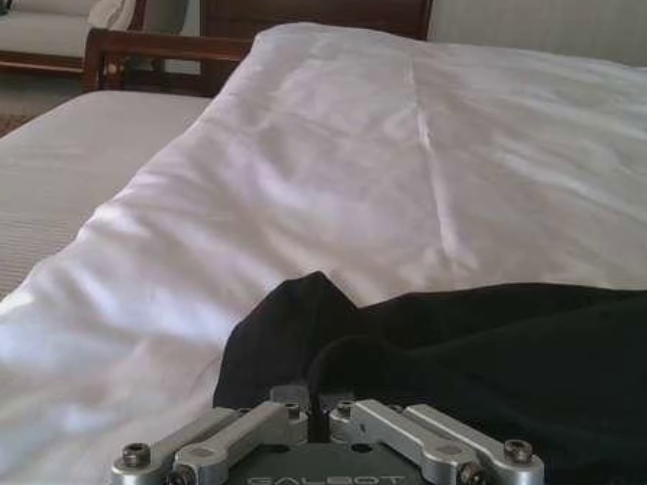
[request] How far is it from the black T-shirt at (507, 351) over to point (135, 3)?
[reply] The distance from the black T-shirt at (507, 351) to point (135, 3) is 2.809 m.
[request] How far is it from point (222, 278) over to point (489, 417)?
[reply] The distance from point (222, 278) to point (489, 417) is 0.188 m.
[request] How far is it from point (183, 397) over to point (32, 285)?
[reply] The distance from point (183, 397) to point (32, 285) is 0.149 m.
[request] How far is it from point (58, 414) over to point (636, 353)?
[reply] The distance from point (58, 414) to point (636, 353) is 0.267 m.
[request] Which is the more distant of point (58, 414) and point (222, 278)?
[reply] Checking point (58, 414) against point (222, 278), the farther from the camera turns out to be point (222, 278).
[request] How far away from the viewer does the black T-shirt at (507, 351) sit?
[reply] The photo places the black T-shirt at (507, 351) at a depth of 0.264 m.
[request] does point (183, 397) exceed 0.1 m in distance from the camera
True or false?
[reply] true
